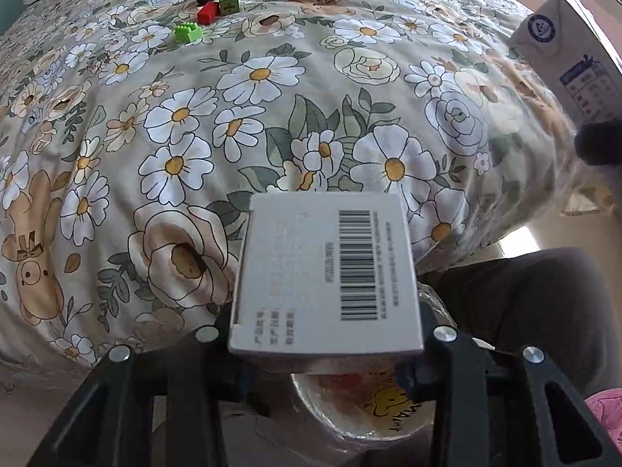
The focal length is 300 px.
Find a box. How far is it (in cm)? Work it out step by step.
Location: (327, 283)
Edge pixels: (236, 282), (415, 282)
Apparent size = 415 - 236 = 179 px
True size ~ 4.3 cm
Depth = focal length * true size / apparent size = 300 * 4.3 / 179 = 7.2 cm
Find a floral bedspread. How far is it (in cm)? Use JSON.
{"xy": [101, 157], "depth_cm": 22.0}
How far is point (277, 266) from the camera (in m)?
0.071
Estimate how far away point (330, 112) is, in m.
0.250
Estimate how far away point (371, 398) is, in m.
0.513
